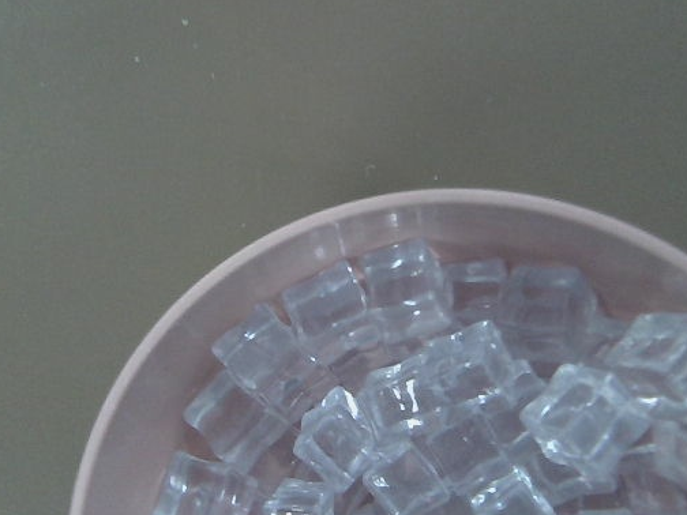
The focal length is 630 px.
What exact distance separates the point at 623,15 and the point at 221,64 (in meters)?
0.163

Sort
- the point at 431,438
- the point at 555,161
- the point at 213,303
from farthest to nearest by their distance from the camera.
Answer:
the point at 555,161 → the point at 431,438 → the point at 213,303

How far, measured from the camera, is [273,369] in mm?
207

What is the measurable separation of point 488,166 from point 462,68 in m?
0.041

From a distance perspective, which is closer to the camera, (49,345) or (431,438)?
(431,438)

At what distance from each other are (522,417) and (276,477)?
82mm

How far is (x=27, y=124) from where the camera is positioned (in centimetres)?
27.1

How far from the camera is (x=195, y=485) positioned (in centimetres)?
20.4

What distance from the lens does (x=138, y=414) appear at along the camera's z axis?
0.183 m

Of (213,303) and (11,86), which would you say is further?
(11,86)

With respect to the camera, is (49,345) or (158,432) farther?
(49,345)

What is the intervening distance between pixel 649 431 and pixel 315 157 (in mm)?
155

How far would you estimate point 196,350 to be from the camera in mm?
196

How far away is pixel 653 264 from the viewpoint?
0.579 feet

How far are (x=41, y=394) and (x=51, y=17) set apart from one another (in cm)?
16.5

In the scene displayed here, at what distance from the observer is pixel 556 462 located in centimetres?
19.8

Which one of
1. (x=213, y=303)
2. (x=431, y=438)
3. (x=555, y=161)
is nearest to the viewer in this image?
(x=213, y=303)

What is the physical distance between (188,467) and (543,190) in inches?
6.65

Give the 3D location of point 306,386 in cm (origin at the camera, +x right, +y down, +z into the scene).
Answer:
(-1.2, 4.3, 21.0)

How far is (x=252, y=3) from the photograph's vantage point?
0.264 m

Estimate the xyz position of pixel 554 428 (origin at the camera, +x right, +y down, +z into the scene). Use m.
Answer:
(0.064, 0.052, 0.199)

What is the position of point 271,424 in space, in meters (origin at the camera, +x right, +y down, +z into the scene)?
(-0.024, 0.055, 0.210)

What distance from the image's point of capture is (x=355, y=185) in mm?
262
